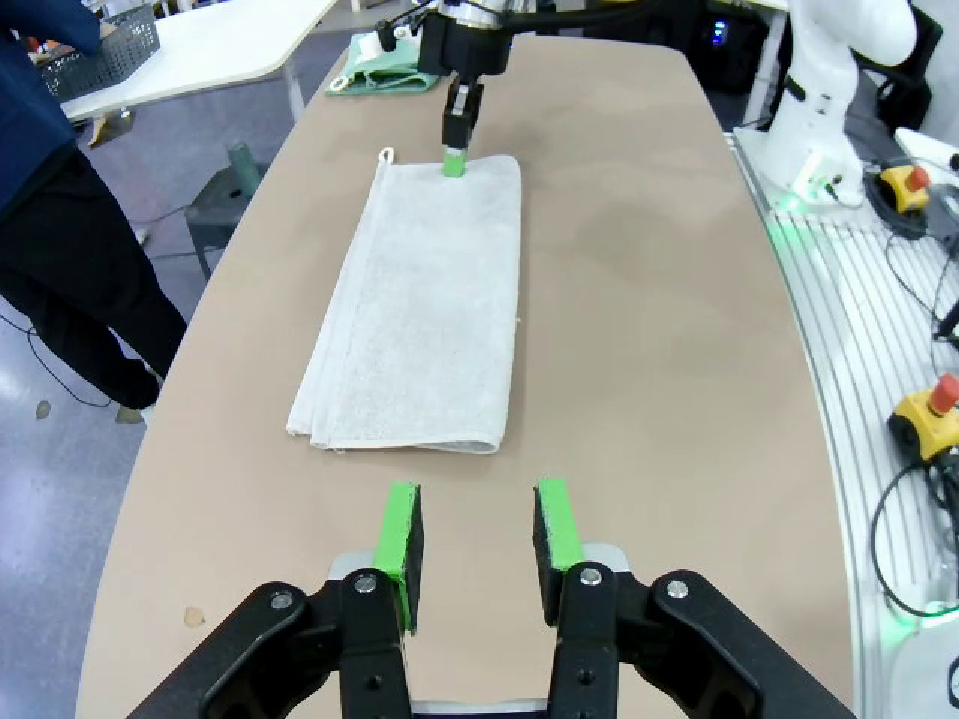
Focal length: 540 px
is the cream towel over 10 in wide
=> No
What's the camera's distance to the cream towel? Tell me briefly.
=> Depth: 19.8 in.
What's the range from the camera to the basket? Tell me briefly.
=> Around 34.9 in.
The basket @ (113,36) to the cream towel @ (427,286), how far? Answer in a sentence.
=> It comes to 44.6 in.
